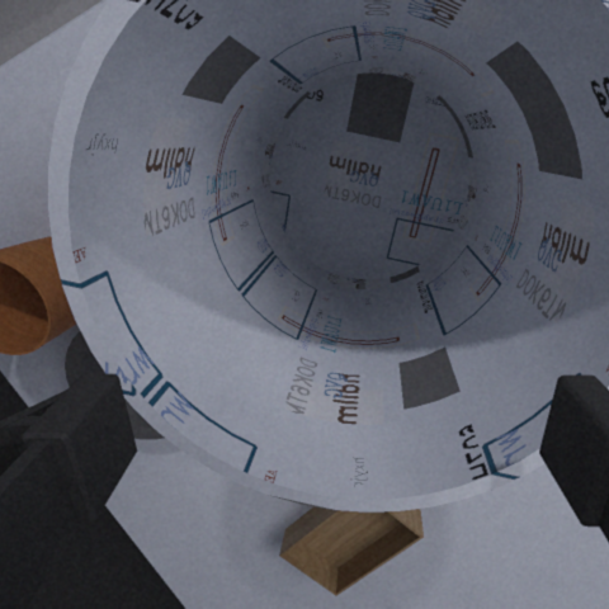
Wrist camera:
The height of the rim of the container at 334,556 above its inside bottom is 1 inch.
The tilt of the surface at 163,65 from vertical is 0 degrees.
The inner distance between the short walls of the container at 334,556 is 4 inches.
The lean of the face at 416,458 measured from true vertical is 0 degrees.
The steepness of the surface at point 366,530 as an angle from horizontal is 0 degrees.
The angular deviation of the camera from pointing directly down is 23 degrees.
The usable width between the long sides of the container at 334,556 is 2 inches.
